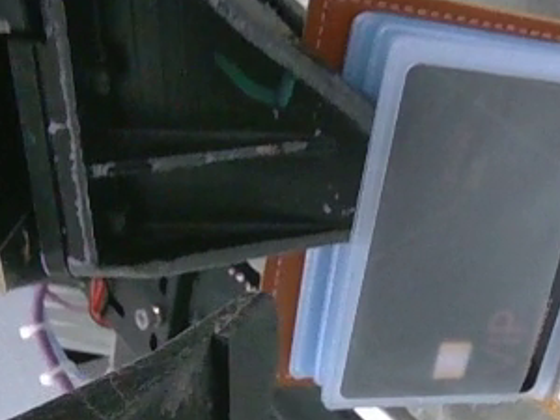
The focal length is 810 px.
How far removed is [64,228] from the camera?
6.65 inches

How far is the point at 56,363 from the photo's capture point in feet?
1.693

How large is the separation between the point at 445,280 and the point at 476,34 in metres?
0.058

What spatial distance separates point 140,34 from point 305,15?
3.7cm

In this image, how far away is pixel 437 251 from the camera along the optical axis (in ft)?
0.608

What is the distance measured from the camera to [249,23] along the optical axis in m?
0.157

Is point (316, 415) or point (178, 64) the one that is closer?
point (178, 64)

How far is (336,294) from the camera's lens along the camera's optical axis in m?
0.191

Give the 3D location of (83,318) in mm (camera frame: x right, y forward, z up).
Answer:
(-105, 481, -60)

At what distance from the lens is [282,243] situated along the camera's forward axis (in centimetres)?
17.9

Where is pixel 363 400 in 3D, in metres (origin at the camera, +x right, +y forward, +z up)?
(0.021, 0.201, -0.047)

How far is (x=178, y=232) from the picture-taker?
18.1 centimetres

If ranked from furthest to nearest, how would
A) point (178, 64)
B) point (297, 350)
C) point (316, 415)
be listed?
point (316, 415)
point (297, 350)
point (178, 64)

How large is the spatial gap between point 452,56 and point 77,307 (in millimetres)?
360

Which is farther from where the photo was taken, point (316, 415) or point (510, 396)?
point (316, 415)

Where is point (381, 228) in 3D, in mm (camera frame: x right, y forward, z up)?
(23, 180, -4)

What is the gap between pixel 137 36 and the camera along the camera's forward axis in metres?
0.164

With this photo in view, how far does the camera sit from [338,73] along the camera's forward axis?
6.61 inches

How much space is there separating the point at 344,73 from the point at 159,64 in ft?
0.123

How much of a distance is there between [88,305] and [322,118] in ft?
1.043

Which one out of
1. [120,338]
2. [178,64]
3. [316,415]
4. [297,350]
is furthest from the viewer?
[120,338]

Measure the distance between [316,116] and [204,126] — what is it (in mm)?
23

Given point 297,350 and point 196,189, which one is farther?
point 297,350
